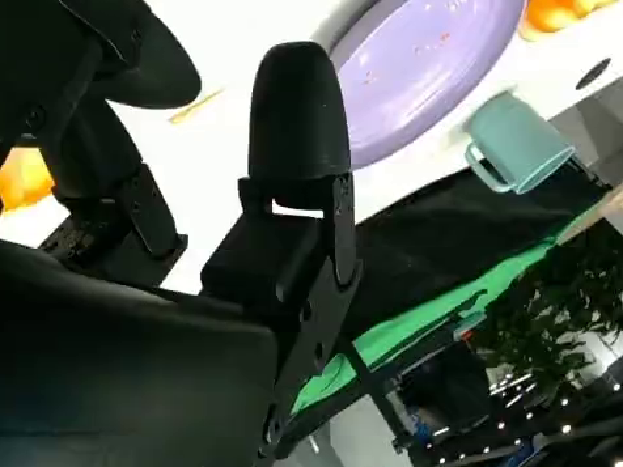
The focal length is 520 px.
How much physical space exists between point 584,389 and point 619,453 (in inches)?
24.19

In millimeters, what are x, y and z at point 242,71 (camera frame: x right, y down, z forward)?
(-40, -95, 293)

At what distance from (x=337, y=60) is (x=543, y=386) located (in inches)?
183.71

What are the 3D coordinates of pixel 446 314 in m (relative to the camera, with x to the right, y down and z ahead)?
(0.315, 0.189, 1.220)

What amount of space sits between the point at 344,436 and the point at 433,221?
4.297 feet

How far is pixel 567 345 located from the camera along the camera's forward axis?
13.744 ft

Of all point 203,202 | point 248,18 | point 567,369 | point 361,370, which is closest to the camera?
point 248,18

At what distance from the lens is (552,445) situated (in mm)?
4776

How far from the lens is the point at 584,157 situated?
2028 mm

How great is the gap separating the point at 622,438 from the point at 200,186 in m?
5.25

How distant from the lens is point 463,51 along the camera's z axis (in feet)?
1.36

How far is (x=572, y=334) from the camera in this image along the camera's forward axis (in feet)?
13.70

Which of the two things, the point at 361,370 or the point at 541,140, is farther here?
the point at 361,370

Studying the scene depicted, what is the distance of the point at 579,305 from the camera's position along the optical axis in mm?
4013

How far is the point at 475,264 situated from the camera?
1.06 m

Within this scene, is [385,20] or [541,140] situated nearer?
[385,20]

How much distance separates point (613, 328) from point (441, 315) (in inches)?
135.72

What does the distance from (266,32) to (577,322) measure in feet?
14.26

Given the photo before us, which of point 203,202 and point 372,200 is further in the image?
point 372,200

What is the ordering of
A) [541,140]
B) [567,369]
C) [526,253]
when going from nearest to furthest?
[541,140]
[526,253]
[567,369]

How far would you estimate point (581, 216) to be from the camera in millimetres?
1165

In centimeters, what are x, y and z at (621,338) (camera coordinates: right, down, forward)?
(242.4, 82.1, 413.8)

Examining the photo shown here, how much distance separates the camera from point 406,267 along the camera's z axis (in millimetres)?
1031
